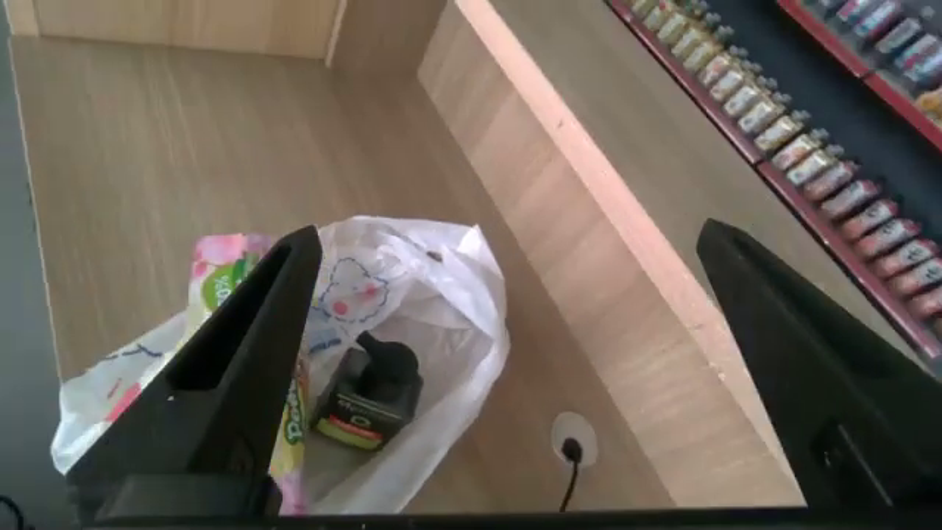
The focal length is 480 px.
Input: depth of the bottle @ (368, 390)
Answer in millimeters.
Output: Close to 322 millimeters.
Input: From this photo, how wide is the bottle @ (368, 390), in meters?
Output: It's about 0.060 meters across.
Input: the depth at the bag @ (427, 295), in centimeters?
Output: Roughly 47.7 centimeters.
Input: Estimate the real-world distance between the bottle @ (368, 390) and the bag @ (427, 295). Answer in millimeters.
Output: Best guess: 166 millimeters.
